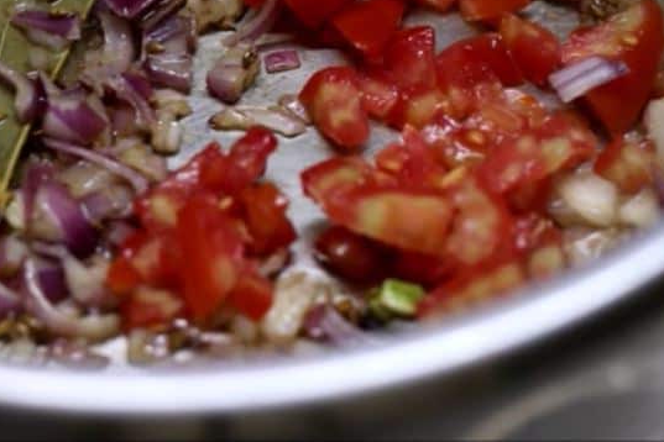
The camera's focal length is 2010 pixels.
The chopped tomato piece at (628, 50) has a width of 0.019 m.
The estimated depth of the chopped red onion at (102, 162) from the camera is 0.388 m.
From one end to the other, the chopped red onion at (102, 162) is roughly 0.022 m.
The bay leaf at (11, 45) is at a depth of 0.410 m.
